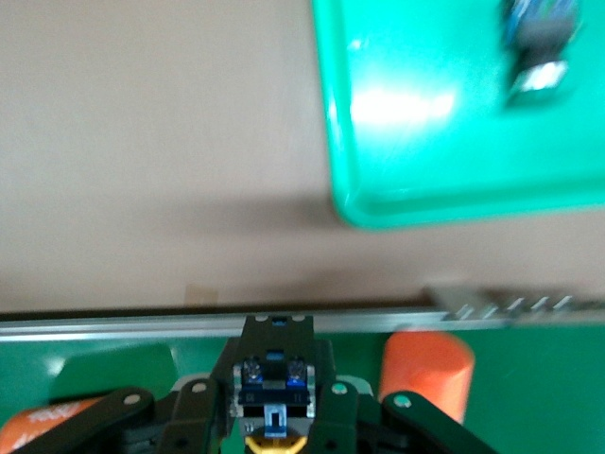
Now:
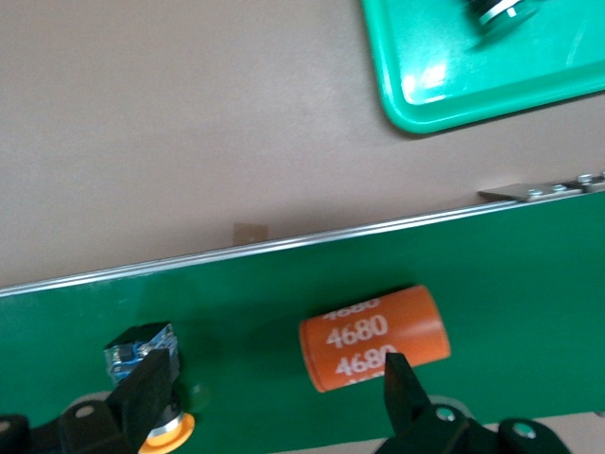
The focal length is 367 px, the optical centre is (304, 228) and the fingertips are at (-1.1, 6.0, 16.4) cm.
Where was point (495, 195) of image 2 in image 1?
[436, 297]
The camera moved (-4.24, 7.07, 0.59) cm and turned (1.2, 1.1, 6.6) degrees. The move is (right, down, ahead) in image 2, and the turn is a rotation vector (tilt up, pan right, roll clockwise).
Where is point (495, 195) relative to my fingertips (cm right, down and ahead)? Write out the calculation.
Same point in image 1: (436, 297)
Lens distortion: small
With the camera's turn undone = (436, 297) rotated by (-1.2, -1.1, -6.6) degrees = (436, 289)
Disparity in y = 289 - 195 = 94 px
Pixels from centre = 289 - 228 = 61 px
Depth = (focal length * move down - pixels from centre * move ahead) / disparity = (367 * 7.07 - 61 * 0.59) / 94 = (2594.69 - 35.99) / 94 = 2558.7 / 94 = 27.2 cm
Right of the camera = (x - centre x) * depth / focal length = (495 - 304) * 27.2 / 367 = 14.2 cm
Down from the camera = (y - centre y) * depth / focal length = (195 - 228) * 27.2 / 367 = -2.4 cm
Offset = (right, down, depth) - fingertips = (14.2, -2.4, 27.2) - (-1.1, 6.0, 16.4) = (15.3, -8.4, 10.8) cm
Would the fingertips close on that exact spot? no
